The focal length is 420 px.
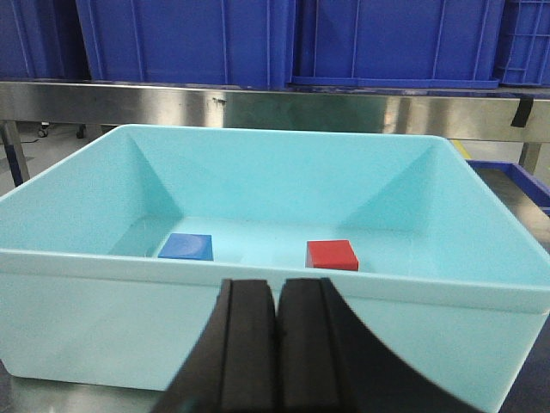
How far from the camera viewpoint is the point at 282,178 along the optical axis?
1.363ft

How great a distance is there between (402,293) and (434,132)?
407mm

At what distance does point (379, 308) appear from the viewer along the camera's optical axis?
0.21m

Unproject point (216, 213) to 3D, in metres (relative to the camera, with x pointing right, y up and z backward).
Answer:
(-0.061, -0.023, -0.442)

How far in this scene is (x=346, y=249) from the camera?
32.8 centimetres

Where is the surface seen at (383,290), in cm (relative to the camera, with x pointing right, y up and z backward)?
(5.2, -4.8, -20.5)

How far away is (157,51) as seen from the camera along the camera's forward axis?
660 millimetres

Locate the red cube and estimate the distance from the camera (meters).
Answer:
[331,255], 0.322 meters

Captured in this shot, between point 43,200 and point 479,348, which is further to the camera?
point 43,200

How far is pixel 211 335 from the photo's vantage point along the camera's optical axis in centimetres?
8.8

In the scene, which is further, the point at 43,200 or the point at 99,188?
the point at 99,188

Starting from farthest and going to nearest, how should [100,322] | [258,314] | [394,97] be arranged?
[394,97]
[100,322]
[258,314]

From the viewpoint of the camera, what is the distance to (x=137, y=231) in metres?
0.42

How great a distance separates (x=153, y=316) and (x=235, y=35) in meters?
0.52

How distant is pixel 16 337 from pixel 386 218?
317 mm

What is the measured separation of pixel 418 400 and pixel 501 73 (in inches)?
30.14

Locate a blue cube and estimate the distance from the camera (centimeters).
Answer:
(185, 246), 32.8 centimeters

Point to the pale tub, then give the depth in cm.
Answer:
(86,318), 24.0 cm

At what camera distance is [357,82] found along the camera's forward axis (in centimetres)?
67.1

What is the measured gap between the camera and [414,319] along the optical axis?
0.695ft
